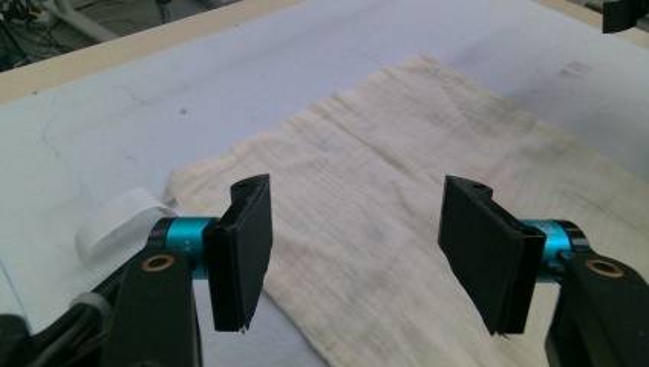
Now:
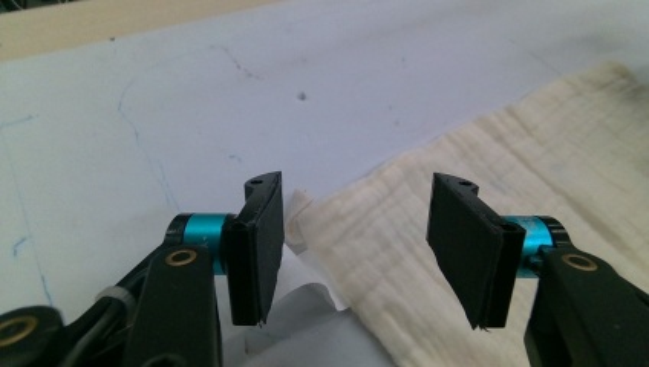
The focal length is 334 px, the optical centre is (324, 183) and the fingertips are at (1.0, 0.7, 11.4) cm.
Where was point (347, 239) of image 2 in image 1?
[202, 191]
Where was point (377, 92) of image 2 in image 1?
[239, 99]
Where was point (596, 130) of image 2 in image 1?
[402, 101]
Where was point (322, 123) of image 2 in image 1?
[196, 126]
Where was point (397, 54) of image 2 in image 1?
[258, 71]
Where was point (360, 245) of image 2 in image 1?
[213, 194]
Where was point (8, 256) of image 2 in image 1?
out of view
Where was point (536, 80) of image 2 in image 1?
[363, 73]
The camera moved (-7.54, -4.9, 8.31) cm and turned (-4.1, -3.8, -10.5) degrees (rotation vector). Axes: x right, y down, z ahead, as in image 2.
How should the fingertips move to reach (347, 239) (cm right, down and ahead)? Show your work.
Same point in image 1: (202, 191)
Lens distortion: small
With the camera's turn undone = (202, 191) rotated by (4.1, 3.8, 10.5) degrees = (229, 147)
Parallax in x = 229 - 347 = -118 px
Pixels from centre = 229 - 324 = -95 px
Depth = (focal length · move right - pixels from centre · move ahead) / parallax = (334 · (-7.54) - (-95) · 8.31) / (-118) = (-2518.36 - (-789.45)) / (-118) = -1728.91 / (-118) = 14.7 cm
Right of the camera = (x - centre x) · depth / focal length = (347 - 324) · 14.7 / 334 = 1.0 cm
Down from the camera = (y - centre y) · depth / focal length = (239 - 183) · 14.7 / 334 = 2.5 cm
From the fingertips = (right, down, depth) - fingertips = (1.0, 2.5, 14.7) - (1.0, 0.7, 11.4) = (0.0, 1.8, 3.3) cm
Between the fingers? no
